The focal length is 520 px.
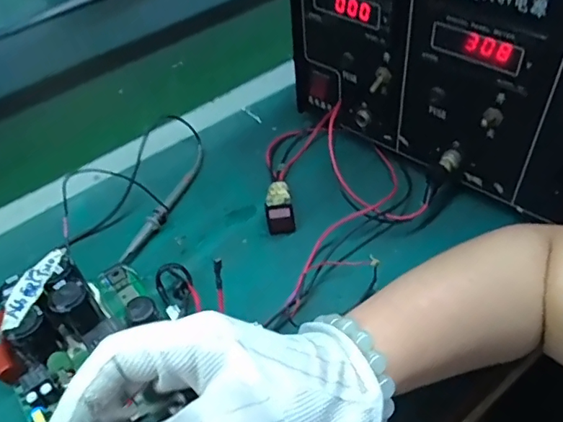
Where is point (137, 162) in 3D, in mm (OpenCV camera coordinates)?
(-140, -47, 504)

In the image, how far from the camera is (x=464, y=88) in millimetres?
423

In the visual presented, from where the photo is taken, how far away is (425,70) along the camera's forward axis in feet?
1.433

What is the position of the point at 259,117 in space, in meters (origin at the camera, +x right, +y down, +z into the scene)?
(-0.025, -0.108, 0.597)

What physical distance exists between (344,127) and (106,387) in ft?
1.292

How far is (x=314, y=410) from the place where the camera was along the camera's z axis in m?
0.233

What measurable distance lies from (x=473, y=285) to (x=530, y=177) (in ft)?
0.543

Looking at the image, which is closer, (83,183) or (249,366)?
(249,366)

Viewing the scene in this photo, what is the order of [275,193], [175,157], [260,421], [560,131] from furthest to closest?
[175,157], [275,193], [560,131], [260,421]

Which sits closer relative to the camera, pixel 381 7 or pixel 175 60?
pixel 381 7

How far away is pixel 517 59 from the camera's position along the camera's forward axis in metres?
0.379

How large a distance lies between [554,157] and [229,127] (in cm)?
33.1

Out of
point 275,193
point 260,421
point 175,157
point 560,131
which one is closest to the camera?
point 260,421

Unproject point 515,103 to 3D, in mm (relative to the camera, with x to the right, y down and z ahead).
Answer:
(181, -83, 402)

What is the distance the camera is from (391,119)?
0.502m

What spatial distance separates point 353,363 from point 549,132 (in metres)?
0.258

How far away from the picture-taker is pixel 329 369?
9.72 inches

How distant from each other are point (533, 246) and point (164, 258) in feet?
1.008

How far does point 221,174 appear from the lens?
0.546 m

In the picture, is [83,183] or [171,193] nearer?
[83,183]

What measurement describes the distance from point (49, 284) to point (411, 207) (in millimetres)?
331

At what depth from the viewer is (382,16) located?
16.96 inches

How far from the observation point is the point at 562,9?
1.119ft
